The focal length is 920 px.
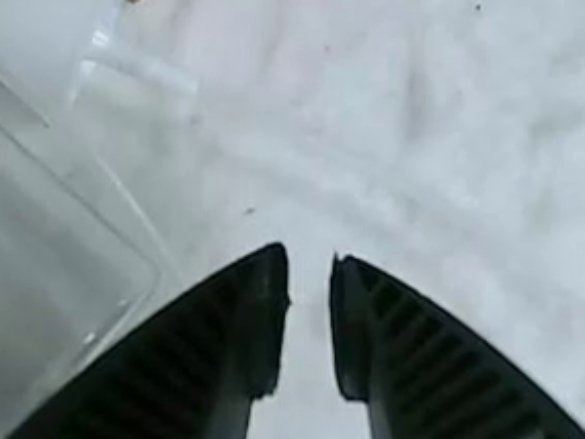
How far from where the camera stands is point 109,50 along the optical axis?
16.5 cm

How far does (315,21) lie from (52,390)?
0.083 meters

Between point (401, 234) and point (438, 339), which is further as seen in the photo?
point (401, 234)

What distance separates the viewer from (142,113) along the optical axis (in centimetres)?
16.6

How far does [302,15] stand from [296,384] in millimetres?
70

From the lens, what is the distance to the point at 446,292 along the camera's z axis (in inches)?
6.79

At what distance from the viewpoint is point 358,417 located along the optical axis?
0.541ft

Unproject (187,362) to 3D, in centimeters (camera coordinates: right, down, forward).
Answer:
(-1.3, 1.7, 11.4)

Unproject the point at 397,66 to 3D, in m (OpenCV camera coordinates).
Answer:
(0.021, -0.030, 0.182)

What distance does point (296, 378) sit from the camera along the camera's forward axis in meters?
0.164

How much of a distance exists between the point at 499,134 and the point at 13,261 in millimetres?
94

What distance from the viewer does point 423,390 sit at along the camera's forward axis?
10.9 centimetres

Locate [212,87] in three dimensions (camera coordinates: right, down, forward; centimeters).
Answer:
(-1.5, -2.4, 17.1)

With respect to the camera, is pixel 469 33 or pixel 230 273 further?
pixel 469 33

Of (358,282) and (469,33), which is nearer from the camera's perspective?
(358,282)

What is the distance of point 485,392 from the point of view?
10.7 cm

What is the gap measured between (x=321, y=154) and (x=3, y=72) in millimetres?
57

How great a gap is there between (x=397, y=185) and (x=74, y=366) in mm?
66

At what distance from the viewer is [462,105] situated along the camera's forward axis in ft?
0.600

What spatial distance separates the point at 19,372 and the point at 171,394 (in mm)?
54

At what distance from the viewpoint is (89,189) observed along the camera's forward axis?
16.2 centimetres
